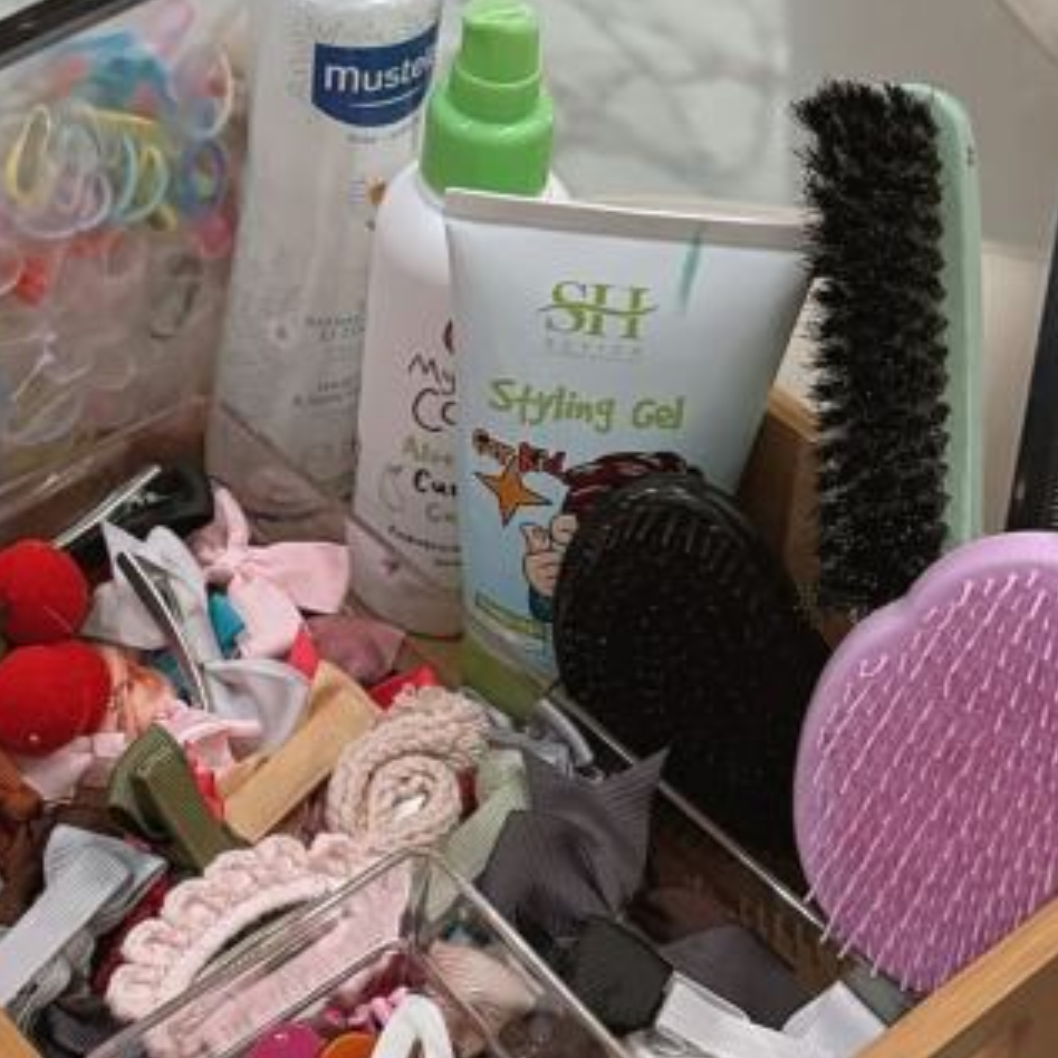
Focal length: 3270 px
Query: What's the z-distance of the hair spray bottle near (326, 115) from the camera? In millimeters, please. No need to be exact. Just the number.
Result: 783
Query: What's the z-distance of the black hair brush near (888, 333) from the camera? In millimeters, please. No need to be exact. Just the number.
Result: 701
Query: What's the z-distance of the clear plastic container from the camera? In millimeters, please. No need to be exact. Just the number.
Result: 711
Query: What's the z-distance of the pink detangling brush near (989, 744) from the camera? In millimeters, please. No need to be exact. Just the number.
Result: 683
